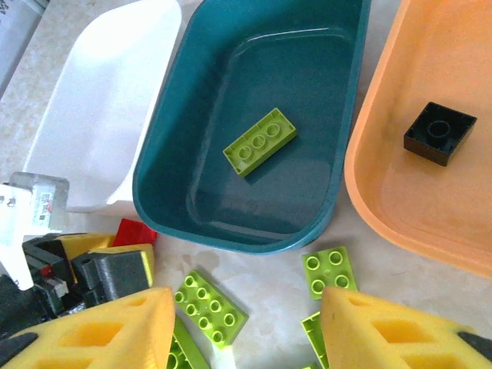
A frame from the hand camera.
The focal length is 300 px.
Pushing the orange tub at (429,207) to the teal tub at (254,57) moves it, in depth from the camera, farther
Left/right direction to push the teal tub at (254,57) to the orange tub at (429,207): right.
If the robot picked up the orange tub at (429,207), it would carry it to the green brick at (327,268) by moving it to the left in the frame.
